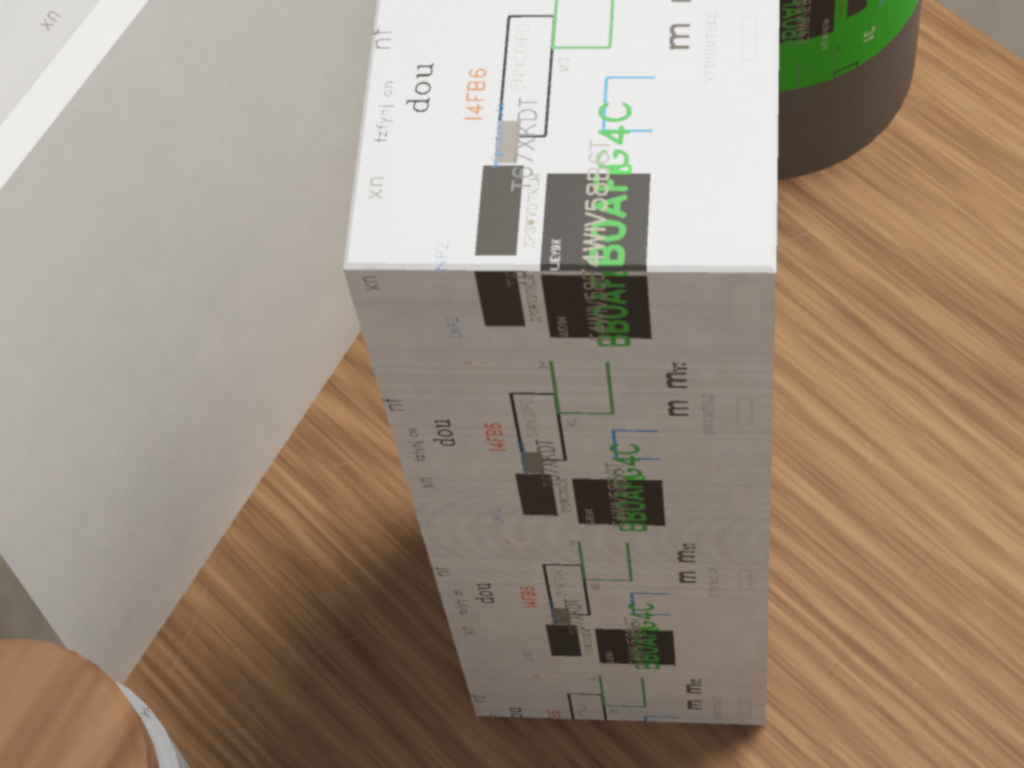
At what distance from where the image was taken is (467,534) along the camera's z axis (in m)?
0.435

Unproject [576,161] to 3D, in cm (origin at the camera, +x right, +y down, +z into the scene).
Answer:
(1.1, -3.6, 35.6)

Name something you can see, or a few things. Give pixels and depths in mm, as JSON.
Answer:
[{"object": "box", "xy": [580, 339], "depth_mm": 365}]

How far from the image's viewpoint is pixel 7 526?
45.6cm

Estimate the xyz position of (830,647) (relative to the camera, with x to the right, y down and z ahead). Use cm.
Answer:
(7.7, 6.4, 52.5)

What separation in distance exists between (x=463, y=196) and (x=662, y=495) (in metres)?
0.087

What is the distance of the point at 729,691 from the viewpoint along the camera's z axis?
49.9 centimetres

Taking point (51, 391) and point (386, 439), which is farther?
point (386, 439)

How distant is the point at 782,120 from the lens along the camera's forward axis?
57.0cm

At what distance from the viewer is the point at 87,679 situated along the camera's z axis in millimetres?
411

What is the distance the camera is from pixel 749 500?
41.3 cm

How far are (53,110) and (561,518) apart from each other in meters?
0.125

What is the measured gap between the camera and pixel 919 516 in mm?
540

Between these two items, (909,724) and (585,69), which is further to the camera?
(909,724)

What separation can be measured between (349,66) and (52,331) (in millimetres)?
111

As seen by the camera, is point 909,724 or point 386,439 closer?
point 909,724

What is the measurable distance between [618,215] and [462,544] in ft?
0.364

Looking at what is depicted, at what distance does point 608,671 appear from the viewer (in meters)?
0.493
